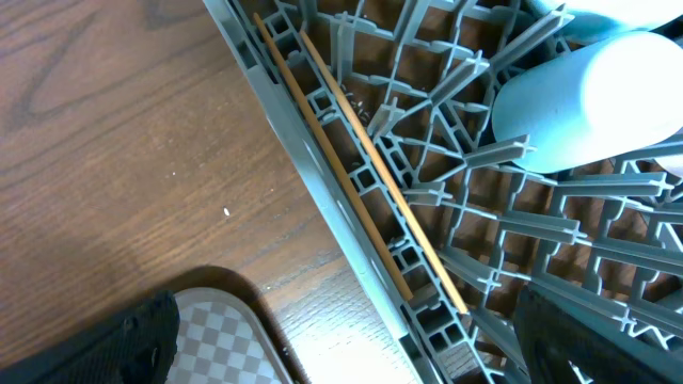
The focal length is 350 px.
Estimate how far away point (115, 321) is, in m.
0.07
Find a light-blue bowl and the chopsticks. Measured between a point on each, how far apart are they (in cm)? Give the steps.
Light-blue bowl: pixel (587, 96), depth ≈ 17.0 cm
Chopsticks: pixel (376, 158), depth ≈ 25.3 cm
Offset across the image ≈ 9.9 cm
Depth offset = 25.3 - 17.0 = 8.3 cm
Distance = √(offset across the image² + depth offset²) = √(9.9² + 8.3²) = 12.9 cm
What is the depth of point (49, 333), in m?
0.28
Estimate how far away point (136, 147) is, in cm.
28.0
